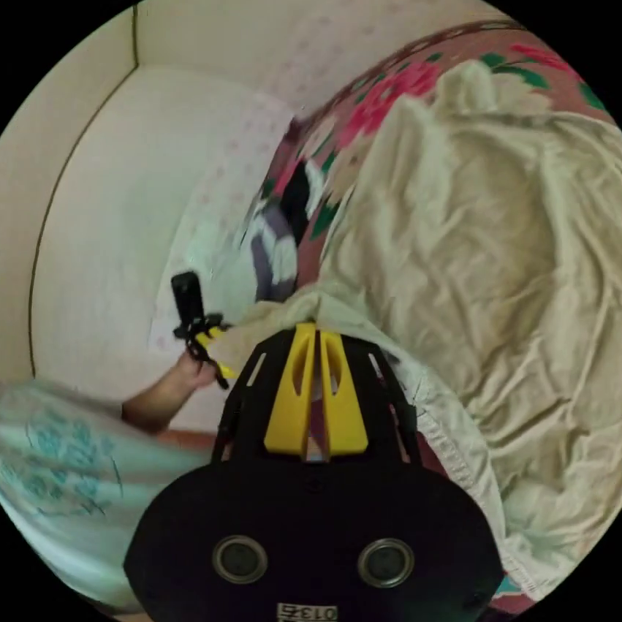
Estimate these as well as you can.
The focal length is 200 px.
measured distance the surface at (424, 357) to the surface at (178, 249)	195.9 centimetres
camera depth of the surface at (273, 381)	7.9 centimetres
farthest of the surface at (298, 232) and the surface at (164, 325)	The surface at (164, 325)
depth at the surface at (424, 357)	23.7 centimetres
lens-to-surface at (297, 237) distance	76.3 centimetres
